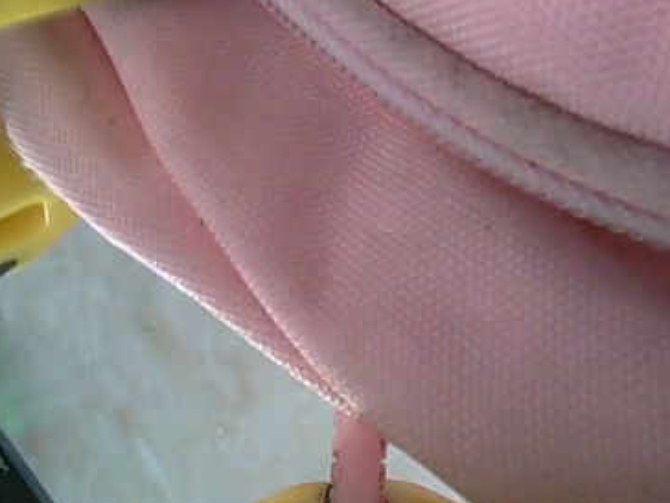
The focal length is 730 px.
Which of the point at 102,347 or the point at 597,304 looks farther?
the point at 102,347

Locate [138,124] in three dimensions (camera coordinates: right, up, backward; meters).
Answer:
(-0.023, 0.015, -0.086)

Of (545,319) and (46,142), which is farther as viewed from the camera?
(46,142)

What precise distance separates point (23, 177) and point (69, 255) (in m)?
0.17

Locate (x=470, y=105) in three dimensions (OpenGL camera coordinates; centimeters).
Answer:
(1.2, 1.3, -6.4)

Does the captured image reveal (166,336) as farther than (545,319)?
Yes

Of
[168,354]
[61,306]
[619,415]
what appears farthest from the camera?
[61,306]

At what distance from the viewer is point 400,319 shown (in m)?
0.07

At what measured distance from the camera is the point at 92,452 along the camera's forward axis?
10.55 inches

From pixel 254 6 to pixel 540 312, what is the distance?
0.143ft

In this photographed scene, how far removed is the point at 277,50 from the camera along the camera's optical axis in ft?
0.25

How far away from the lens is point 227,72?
0.08 meters

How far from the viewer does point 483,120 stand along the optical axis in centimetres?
6.3

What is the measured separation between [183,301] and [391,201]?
170mm

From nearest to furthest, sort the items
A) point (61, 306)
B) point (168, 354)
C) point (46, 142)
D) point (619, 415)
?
point (619, 415) → point (46, 142) → point (168, 354) → point (61, 306)

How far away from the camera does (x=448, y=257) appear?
6.8 centimetres

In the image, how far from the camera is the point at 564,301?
0.06 m

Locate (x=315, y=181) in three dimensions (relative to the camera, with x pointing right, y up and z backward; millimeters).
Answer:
(-2, 7, -74)

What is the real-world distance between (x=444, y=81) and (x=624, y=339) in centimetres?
2.8

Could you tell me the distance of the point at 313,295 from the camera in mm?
73

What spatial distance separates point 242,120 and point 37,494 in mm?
271

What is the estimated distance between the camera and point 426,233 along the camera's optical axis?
69mm
